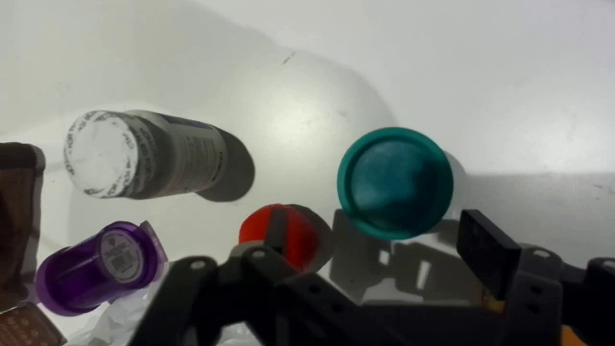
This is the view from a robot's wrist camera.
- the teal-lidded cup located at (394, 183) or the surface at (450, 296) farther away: The surface at (450, 296).
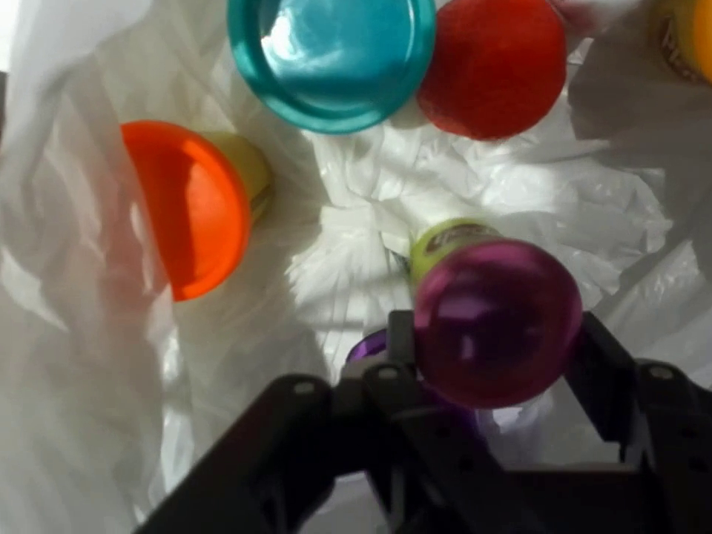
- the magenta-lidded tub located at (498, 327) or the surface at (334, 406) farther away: The magenta-lidded tub located at (498, 327).
